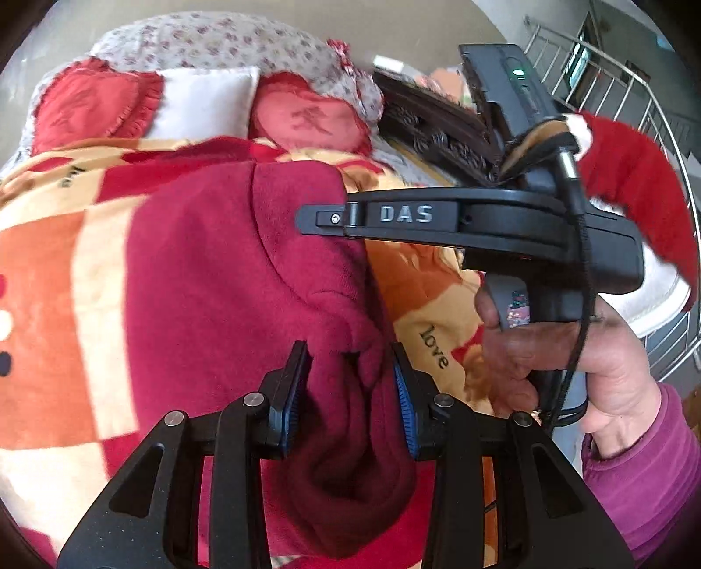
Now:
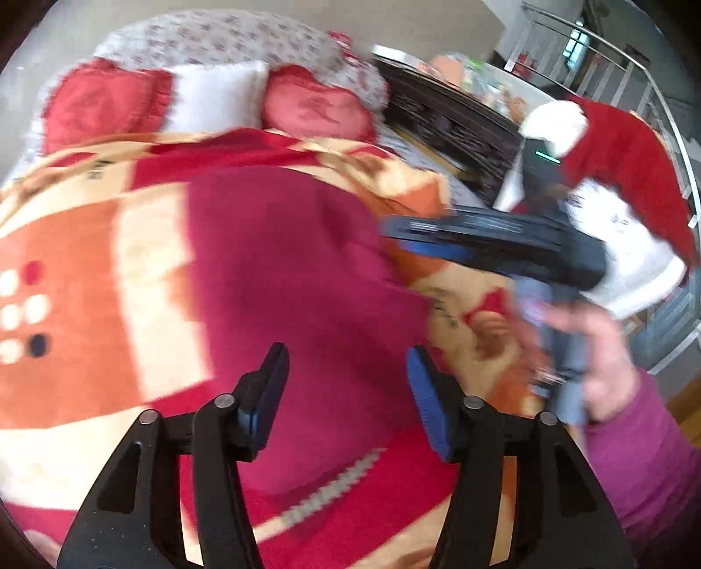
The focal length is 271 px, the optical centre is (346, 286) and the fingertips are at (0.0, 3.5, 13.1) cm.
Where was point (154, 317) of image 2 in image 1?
[108, 347]
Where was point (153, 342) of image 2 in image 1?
[106, 373]
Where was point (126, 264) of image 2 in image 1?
[86, 285]
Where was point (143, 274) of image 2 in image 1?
[100, 297]
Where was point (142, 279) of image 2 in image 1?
[98, 303]
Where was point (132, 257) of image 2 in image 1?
[92, 277]
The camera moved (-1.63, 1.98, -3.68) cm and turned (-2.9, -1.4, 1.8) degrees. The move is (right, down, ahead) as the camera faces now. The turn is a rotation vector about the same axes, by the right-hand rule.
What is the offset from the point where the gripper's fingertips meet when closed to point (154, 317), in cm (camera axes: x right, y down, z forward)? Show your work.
Match in image 1: (108, 347)
Lens distortion: too large to triangulate
Depth ≈ 19.6 cm
Right of the camera ≈ -17.2 cm
Down from the camera ≈ 2.8 cm
Offset = (right, down, depth) - fingertips = (-17.2, 2.8, 19.6) - (0.0, 3.5, 13.1) = (-17.2, -0.7, 6.5) cm
Between the fingers? no
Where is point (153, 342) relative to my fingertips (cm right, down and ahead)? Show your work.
Match in image 1: (106, 373)
Lens distortion: too large to triangulate
Depth ≈ 18.7 cm
Right of the camera ≈ -16.7 cm
Down from the camera ≈ 4.8 cm
Offset = (right, down, depth) - fingertips = (-16.7, 4.8, 18.7) - (0.0, 3.5, 13.1) = (-16.7, 1.3, 5.6) cm
Between the fingers? no
